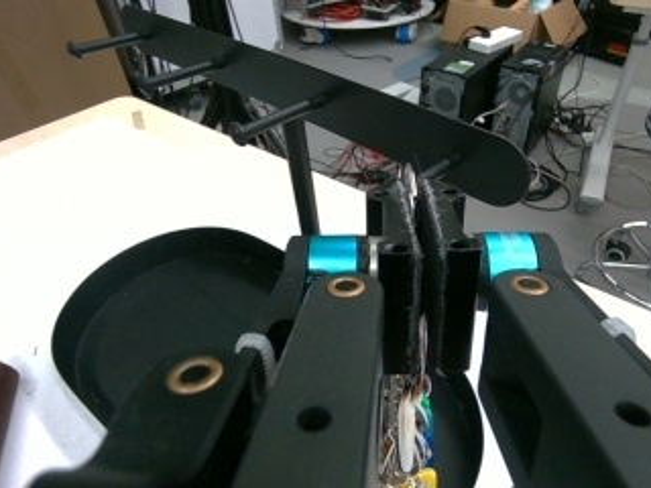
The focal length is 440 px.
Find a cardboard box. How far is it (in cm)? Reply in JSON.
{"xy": [554, 25], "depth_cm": 209.8}
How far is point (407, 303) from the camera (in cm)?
9.0
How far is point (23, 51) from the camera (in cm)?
143.9
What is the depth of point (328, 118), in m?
0.18
